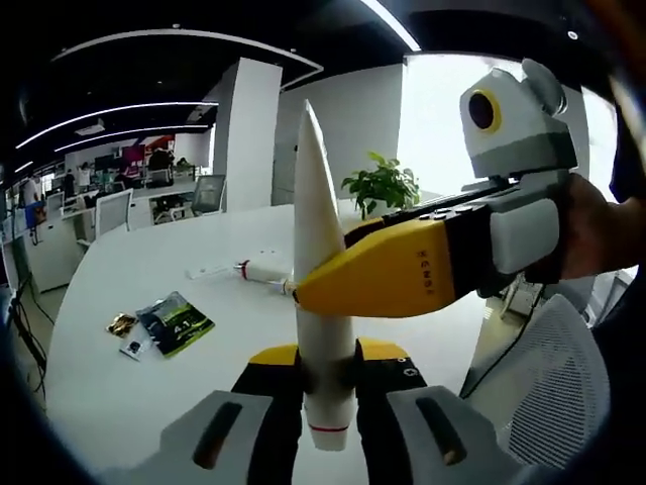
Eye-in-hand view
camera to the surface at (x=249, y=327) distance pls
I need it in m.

around 0.333 m

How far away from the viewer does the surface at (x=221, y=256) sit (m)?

around 0.575 m

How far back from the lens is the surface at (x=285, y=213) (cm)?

around 110.5 cm

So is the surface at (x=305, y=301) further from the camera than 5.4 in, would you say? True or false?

false

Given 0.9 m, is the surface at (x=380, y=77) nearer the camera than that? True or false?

false

